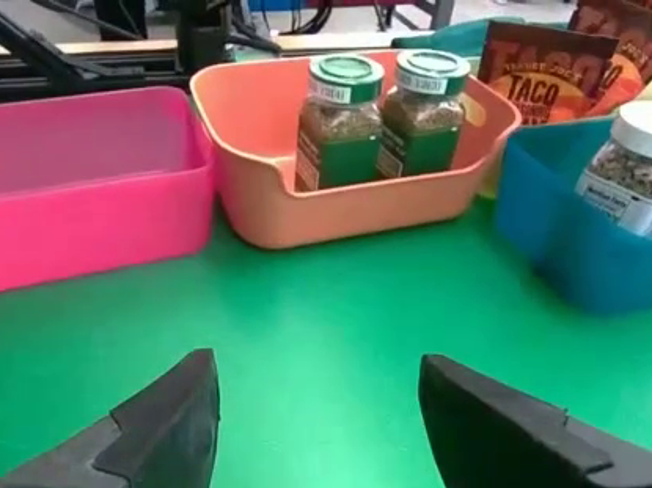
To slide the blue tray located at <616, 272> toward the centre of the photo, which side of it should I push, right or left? Right.
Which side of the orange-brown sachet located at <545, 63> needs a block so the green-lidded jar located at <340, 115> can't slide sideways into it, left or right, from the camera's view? Left.
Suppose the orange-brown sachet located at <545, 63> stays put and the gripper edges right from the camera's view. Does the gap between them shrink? Yes.
